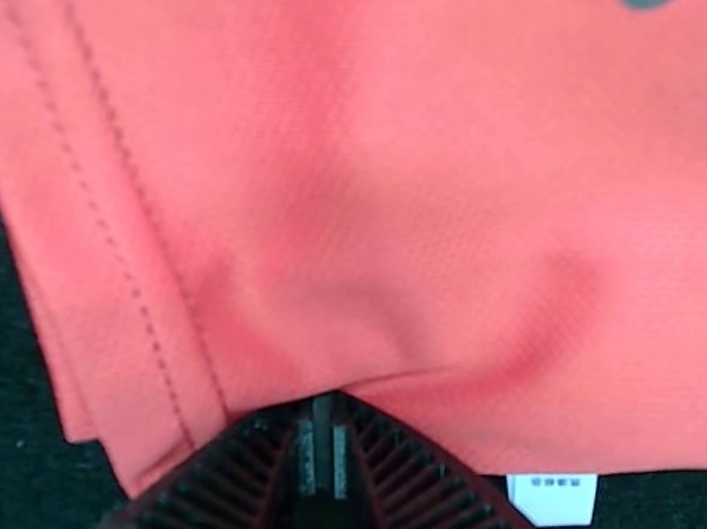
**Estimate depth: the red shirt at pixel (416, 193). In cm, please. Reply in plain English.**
Looks like 10.5 centimetres.

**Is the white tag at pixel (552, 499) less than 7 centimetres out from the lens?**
no

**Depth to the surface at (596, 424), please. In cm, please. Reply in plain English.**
It's about 11.5 centimetres away.

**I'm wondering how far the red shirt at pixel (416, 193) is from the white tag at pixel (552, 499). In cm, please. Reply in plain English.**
6.4 centimetres or so.

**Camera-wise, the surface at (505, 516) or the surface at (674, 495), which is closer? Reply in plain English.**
The surface at (505, 516), by the look of it.

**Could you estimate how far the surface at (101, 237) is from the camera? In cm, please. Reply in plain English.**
Close to 10.4 centimetres.

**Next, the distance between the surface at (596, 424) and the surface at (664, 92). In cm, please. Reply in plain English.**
Approximately 5.5 centimetres.

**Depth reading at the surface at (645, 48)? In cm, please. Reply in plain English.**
Close to 10.2 centimetres.

